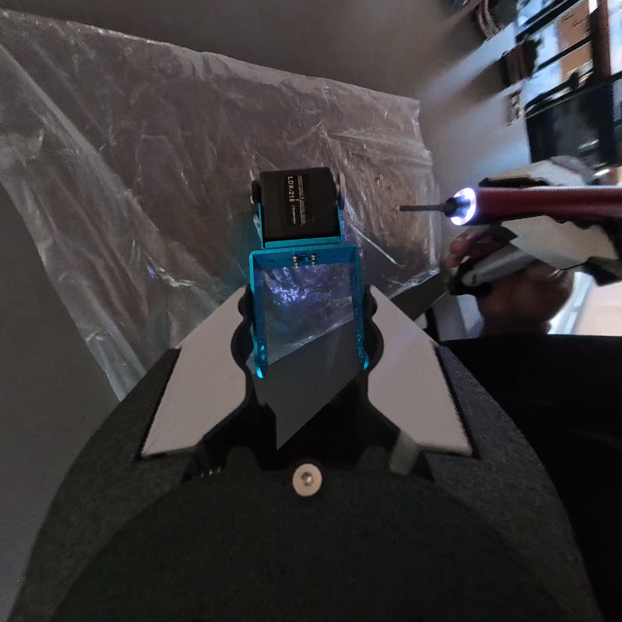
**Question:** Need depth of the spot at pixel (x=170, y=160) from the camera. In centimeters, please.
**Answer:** Relative to the camera, the spot at pixel (x=170, y=160) sits at a depth of 13.1 cm.

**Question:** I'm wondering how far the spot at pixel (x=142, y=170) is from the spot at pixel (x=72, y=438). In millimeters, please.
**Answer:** The Euclidean distance from the spot at pixel (x=72, y=438) to the spot at pixel (x=142, y=170) measures 123 mm.

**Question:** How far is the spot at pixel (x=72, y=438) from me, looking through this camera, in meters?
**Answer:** In this image, the depth of the spot at pixel (x=72, y=438) is roughly 0.110 m.

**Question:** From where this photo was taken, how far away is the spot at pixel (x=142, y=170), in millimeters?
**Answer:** From where the picture was taken, the spot at pixel (x=142, y=170) is about 124 mm away.

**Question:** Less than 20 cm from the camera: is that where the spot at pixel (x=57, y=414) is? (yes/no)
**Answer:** Yes

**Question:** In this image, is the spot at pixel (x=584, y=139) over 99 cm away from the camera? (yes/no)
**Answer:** Yes

